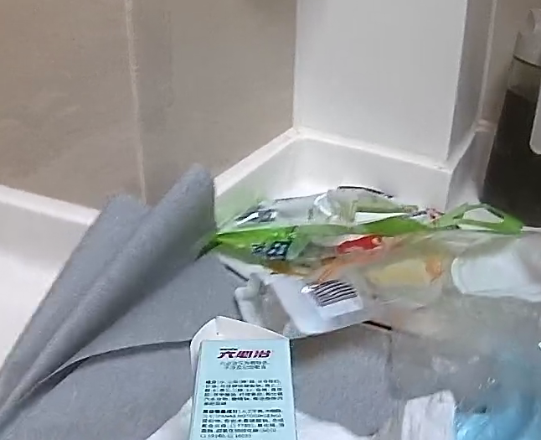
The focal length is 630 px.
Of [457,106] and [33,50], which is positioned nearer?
[33,50]

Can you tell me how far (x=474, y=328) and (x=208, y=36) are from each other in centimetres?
26.5

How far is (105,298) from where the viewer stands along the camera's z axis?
0.360 metres

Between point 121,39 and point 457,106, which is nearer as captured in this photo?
point 121,39

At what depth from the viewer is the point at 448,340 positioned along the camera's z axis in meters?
0.338

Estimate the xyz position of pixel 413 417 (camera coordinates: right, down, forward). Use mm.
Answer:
(67, 89, 271)

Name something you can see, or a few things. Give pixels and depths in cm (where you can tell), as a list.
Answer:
- grey mat (126,285): 37.3 cm
- crumpled clear plastic bag (502,319)
- dark sauce jug (536,136): 51.0 cm
- long pale-blue carton (239,412): 15.5 cm
- green wrapper (284,230): 44.0 cm

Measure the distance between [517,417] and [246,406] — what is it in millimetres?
188

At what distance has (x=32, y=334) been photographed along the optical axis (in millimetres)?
338

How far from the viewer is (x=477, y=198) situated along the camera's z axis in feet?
1.989

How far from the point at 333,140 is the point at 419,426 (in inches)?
13.88

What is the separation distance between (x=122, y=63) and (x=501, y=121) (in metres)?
0.364

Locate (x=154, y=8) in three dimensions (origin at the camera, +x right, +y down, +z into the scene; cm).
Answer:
(-7.0, -13.4, 37.2)

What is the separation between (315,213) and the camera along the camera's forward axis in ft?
1.514

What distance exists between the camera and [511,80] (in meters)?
0.545

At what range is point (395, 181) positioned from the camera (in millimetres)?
564

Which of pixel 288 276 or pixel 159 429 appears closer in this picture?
pixel 159 429

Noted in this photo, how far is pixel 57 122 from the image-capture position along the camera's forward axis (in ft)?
1.372
